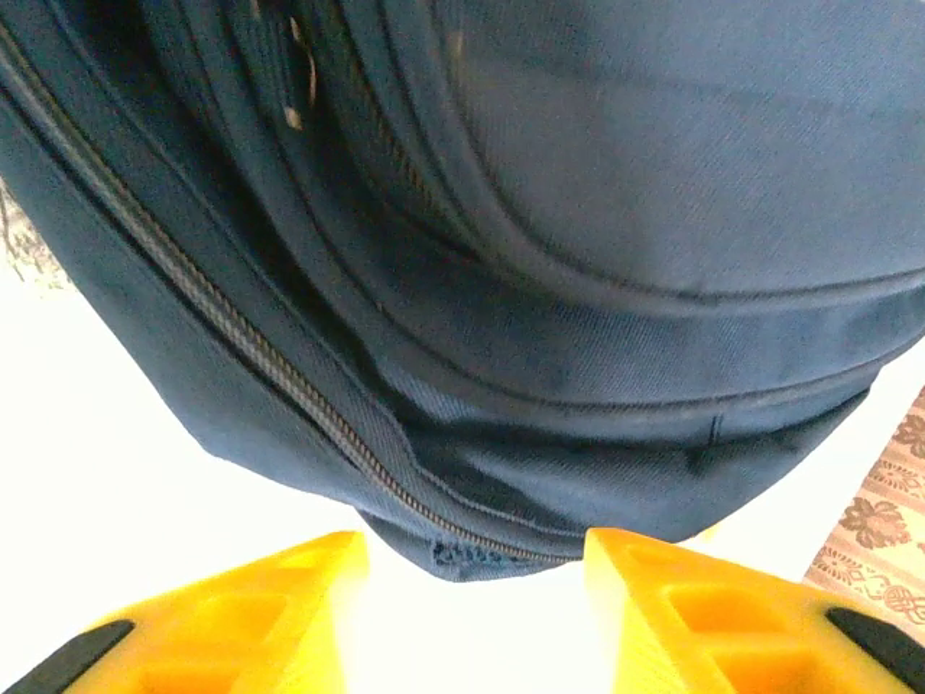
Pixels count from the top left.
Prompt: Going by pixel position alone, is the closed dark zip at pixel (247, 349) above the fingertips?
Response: yes

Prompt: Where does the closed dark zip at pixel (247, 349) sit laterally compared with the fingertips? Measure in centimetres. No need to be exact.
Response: left 4cm

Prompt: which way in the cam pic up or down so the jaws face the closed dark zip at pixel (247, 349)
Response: up

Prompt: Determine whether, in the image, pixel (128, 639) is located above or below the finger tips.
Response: below

